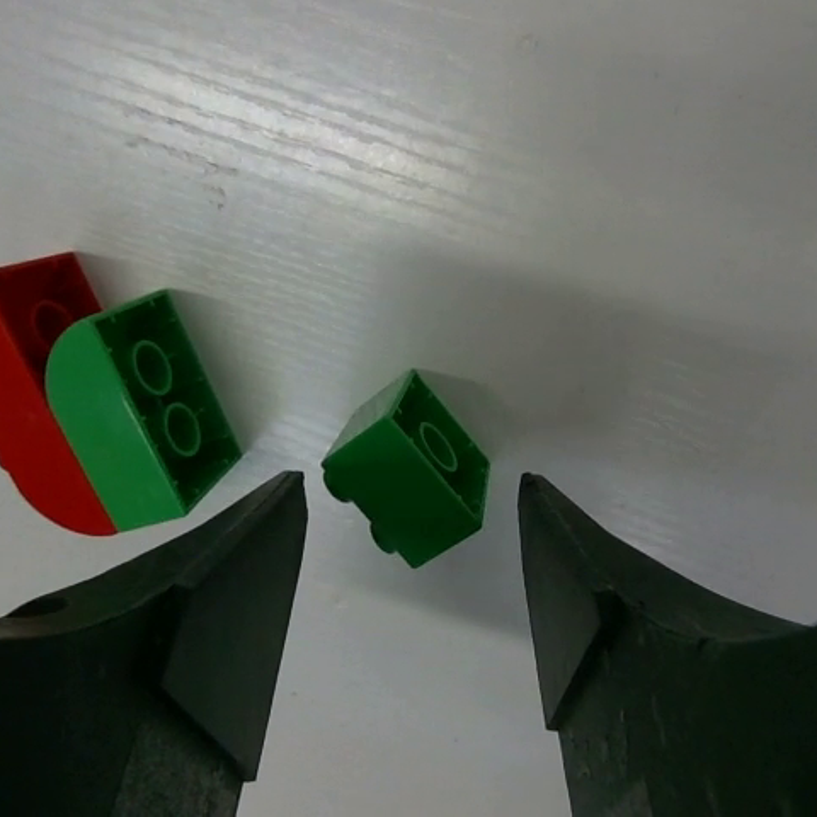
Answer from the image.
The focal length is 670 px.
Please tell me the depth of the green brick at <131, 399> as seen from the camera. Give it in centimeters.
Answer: 14.6 centimeters
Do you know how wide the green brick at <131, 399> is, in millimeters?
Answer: 35 millimeters
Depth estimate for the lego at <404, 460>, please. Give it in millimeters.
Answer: 136 millimeters
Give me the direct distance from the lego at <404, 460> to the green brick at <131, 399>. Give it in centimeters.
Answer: 6.3 centimeters
